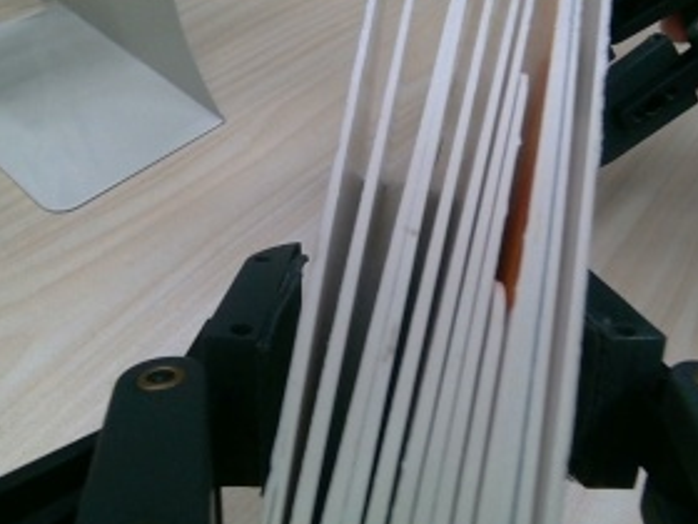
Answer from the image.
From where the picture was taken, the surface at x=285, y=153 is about 24.3 centimetres away.
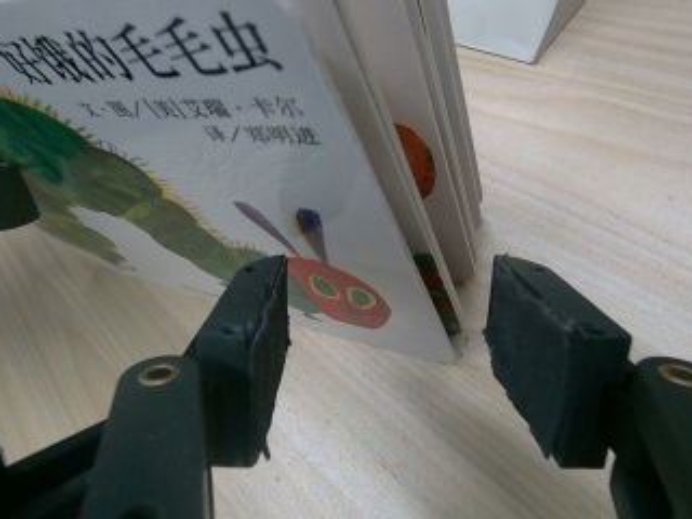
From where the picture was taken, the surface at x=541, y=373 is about 7.7 centimetres away.
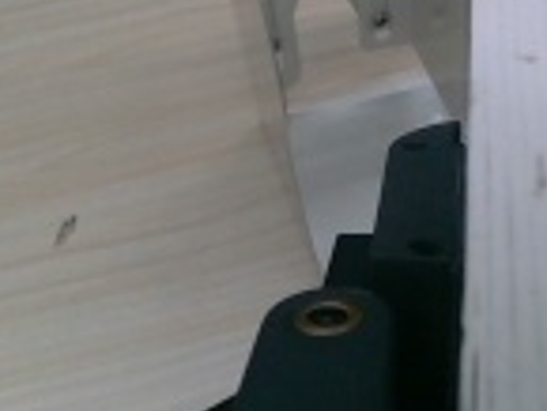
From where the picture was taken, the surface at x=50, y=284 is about 33.0 centimetres away.
